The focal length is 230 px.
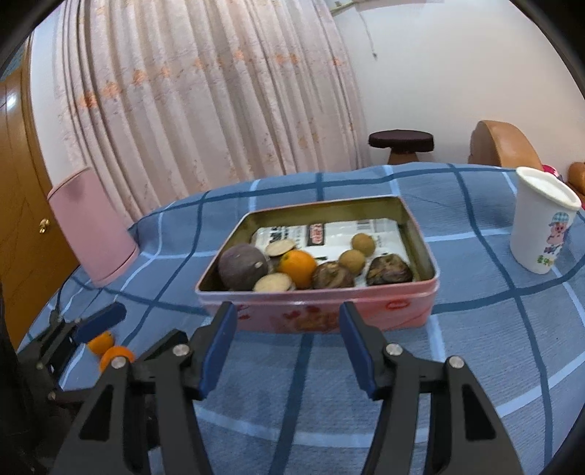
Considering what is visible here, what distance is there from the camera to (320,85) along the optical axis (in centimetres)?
156.5

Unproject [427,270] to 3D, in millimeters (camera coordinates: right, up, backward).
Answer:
(112, -16, -150)

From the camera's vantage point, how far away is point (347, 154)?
2018mm

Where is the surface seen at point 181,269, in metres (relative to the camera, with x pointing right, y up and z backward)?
(-0.156, -0.028, -0.311)

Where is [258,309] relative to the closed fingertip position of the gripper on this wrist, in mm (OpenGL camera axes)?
(-22, -10, -40)

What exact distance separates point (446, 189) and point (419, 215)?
58mm

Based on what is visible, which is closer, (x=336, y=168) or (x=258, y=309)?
(x=258, y=309)

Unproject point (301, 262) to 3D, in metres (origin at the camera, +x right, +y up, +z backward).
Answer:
(0.014, -0.011, -0.202)

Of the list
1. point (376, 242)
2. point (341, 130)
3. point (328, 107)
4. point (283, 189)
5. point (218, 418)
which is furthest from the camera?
point (341, 130)

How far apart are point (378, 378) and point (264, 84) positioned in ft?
5.15

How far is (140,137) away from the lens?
81.2 cm

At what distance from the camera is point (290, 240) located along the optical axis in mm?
244

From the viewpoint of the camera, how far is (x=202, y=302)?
0.18 metres

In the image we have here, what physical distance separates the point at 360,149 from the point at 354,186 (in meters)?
2.22

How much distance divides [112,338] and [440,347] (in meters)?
0.35

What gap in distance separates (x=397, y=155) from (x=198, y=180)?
5.353 ft

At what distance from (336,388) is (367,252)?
0.465 feet

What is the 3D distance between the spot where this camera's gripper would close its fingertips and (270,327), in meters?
0.06

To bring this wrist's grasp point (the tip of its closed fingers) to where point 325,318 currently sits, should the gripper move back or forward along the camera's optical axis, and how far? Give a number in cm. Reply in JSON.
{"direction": "forward", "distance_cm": 3.1}

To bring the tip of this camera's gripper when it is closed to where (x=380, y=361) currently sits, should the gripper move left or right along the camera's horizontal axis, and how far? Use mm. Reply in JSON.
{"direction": "right", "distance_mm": 34}

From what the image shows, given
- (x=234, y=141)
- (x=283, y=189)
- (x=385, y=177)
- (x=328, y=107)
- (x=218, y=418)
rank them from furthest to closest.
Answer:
(x=328, y=107), (x=234, y=141), (x=283, y=189), (x=385, y=177), (x=218, y=418)

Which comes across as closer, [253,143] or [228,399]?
[228,399]

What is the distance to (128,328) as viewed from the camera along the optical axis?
226mm

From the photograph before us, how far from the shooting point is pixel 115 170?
74.2 centimetres

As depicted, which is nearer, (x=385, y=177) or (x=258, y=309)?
(x=258, y=309)

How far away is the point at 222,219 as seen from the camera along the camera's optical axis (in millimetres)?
351

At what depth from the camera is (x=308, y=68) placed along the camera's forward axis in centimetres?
141.5
